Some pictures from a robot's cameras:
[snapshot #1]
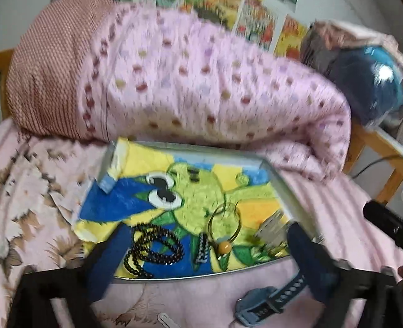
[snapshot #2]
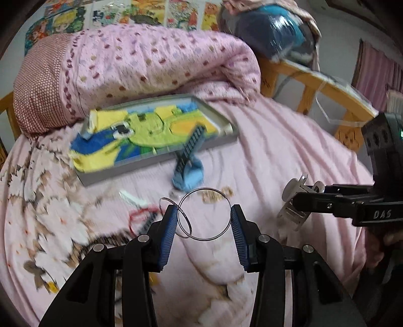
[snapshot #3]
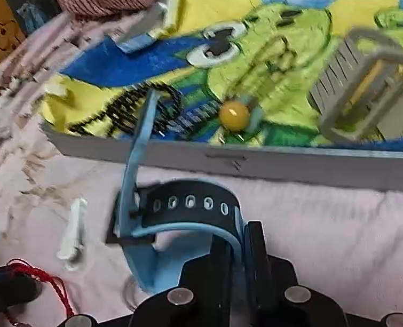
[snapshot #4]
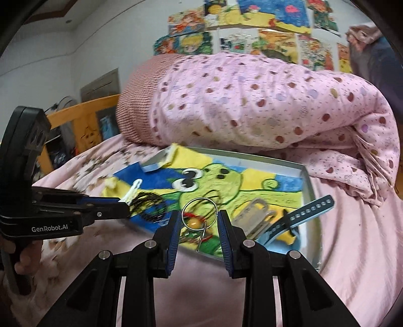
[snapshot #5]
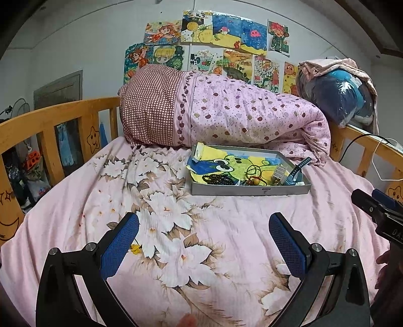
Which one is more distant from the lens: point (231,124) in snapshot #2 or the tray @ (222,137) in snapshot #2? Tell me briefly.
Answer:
Looks like point (231,124) in snapshot #2.
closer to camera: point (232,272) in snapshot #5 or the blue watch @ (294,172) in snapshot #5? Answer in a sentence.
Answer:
Point (232,272) in snapshot #5 is nearer.
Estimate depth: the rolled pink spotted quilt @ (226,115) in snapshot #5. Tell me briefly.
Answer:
0.514 m from the camera.
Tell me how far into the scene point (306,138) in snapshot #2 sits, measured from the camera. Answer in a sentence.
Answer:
It's roughly 0.375 m from the lens.
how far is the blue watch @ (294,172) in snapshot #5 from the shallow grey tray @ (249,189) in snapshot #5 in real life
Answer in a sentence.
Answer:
I get 0.145 m.
